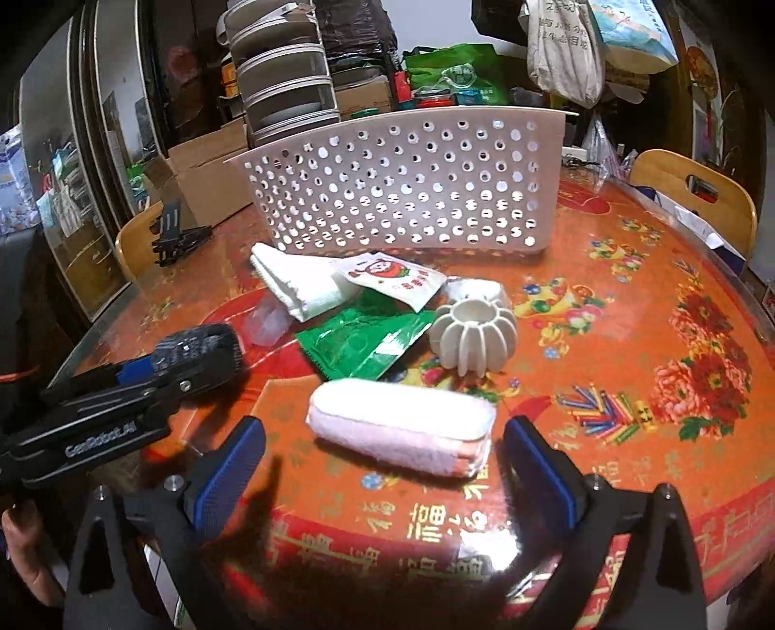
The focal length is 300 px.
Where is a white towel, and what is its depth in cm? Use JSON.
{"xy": [308, 283], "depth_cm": 17.7}
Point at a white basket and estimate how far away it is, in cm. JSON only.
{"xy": [466, 178], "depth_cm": 18.2}
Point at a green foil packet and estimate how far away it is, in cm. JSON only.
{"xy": [369, 335], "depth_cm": 16.0}
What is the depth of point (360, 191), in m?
0.210
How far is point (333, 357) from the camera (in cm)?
16.1
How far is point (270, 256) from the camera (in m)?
0.190
